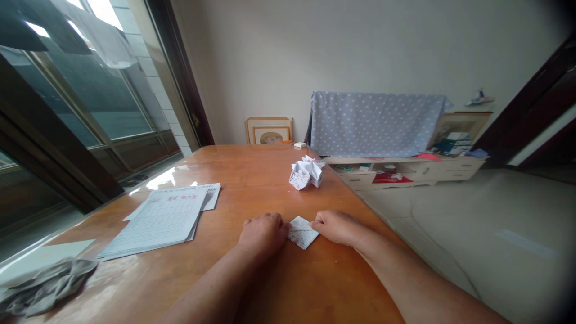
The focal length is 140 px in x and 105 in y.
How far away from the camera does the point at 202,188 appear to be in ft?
1.673

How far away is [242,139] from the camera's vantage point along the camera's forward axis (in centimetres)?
156.8

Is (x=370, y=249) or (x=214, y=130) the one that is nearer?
(x=370, y=249)

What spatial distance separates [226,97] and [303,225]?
5.426ft

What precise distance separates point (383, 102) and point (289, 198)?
1516mm

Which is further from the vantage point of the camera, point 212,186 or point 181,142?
point 181,142

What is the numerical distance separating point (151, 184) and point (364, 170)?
3.254 metres

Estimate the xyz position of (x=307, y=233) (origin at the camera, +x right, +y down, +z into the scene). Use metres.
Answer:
(0.043, 0.212, 0.340)

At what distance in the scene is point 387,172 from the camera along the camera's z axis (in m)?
1.983

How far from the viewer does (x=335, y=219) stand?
0.292 metres

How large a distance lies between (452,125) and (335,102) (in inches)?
74.12

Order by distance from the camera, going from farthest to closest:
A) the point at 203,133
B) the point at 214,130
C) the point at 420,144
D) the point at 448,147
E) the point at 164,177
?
the point at 164,177 > the point at 448,147 > the point at 420,144 > the point at 214,130 > the point at 203,133

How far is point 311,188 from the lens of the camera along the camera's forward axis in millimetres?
550

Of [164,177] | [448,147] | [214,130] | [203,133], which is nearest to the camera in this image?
[203,133]

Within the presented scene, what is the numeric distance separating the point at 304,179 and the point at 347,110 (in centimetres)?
121.4

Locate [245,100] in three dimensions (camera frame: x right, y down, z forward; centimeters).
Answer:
(-43.2, -86.8, 142.3)

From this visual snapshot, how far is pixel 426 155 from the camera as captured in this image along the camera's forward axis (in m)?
1.642

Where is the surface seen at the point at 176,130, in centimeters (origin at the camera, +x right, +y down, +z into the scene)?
(-102.0, -43.0, 129.7)

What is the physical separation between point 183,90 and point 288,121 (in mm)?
904

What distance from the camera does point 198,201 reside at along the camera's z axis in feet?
1.467

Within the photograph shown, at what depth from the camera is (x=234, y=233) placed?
0.346m

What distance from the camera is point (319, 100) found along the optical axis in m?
1.208

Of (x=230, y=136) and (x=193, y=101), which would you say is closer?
(x=193, y=101)
